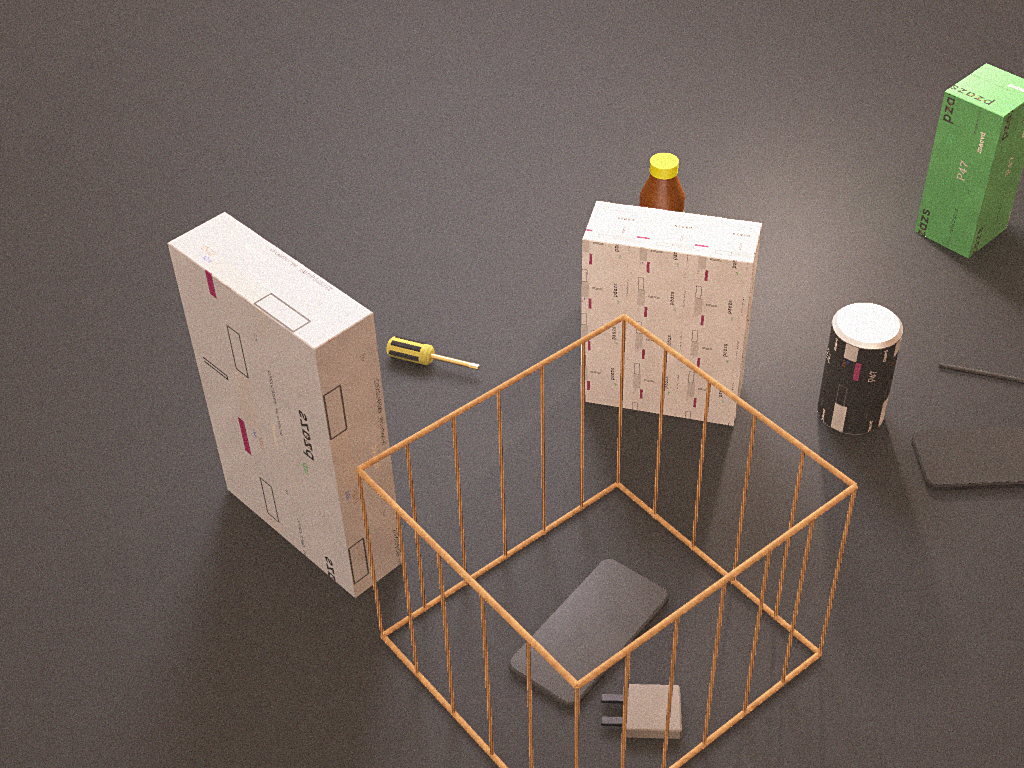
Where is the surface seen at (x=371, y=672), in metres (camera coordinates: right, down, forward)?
(-0.120, 0.247, 1.201)

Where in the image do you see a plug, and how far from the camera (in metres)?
[647,711], 1.151 metres

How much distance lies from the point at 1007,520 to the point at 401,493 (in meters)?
0.570

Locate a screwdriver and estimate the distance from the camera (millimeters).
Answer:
[419,353], 1466 millimeters

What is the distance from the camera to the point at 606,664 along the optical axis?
94.1 centimetres

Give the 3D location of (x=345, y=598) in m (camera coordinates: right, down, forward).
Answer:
(-0.149, 0.193, 1.259)

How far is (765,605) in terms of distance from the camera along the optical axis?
4.052ft

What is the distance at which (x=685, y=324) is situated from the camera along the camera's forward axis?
1329 mm

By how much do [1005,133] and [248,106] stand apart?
0.952 meters

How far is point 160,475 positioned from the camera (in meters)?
1.375

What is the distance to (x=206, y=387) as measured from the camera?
1257 millimetres

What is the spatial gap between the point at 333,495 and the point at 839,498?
16.27 inches

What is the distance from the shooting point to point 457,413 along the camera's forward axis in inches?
44.05

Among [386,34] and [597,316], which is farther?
[386,34]

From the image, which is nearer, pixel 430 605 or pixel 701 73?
pixel 430 605

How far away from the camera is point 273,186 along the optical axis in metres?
1.722

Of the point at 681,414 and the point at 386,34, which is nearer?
the point at 681,414

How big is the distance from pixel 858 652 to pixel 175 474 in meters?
0.666

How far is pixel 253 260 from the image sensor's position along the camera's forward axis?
1.130m
